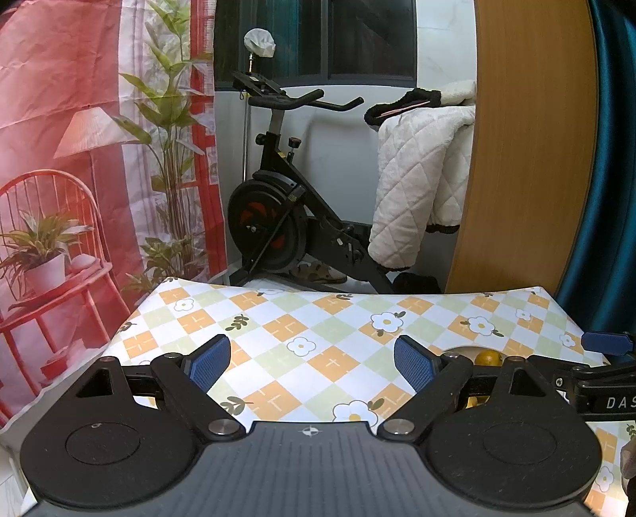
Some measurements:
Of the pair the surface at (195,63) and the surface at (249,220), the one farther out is the surface at (249,220).
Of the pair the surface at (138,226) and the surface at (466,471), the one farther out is the surface at (138,226).
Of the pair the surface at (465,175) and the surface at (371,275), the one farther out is the surface at (371,275).
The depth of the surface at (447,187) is 77.8 centimetres.
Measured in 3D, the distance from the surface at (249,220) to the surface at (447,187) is 91.6 centimetres.
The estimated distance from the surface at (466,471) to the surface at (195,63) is 113.0 centimetres.
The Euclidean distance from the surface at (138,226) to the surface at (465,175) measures 100.9 centimetres.
